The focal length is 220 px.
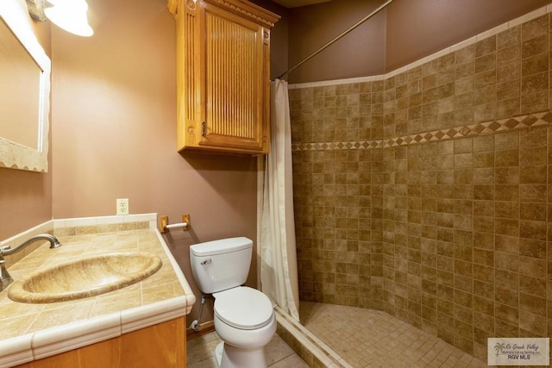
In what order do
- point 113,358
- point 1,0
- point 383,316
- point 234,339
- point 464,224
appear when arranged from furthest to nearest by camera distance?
1. point 383,316
2. point 464,224
3. point 234,339
4. point 1,0
5. point 113,358

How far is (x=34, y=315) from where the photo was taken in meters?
0.52

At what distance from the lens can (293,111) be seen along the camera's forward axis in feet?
7.08

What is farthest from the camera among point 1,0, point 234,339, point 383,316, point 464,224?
point 383,316

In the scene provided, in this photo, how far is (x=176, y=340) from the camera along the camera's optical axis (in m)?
0.62

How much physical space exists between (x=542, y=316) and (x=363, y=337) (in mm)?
1022

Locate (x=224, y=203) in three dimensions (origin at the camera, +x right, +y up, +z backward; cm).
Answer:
(-42, -16, -180)

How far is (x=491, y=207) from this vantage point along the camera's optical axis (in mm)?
1390

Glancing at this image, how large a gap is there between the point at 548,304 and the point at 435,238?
1.96 ft

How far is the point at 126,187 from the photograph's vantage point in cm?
144

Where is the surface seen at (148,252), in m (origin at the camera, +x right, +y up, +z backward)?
(-0.58, -0.32, -1.00)

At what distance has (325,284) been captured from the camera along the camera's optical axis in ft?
6.86

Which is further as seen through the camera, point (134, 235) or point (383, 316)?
point (383, 316)

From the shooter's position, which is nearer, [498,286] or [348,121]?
[498,286]

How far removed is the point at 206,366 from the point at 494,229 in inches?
80.2

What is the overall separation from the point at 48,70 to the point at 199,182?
102cm

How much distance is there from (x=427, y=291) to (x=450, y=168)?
37.8 inches

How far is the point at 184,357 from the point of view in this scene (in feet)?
2.08

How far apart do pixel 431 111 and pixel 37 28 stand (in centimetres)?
244

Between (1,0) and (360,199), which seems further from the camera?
(360,199)

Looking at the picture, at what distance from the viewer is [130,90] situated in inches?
56.9

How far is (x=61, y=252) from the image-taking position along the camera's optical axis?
3.28ft

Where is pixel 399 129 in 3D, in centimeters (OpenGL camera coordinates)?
(106, 47, -187)
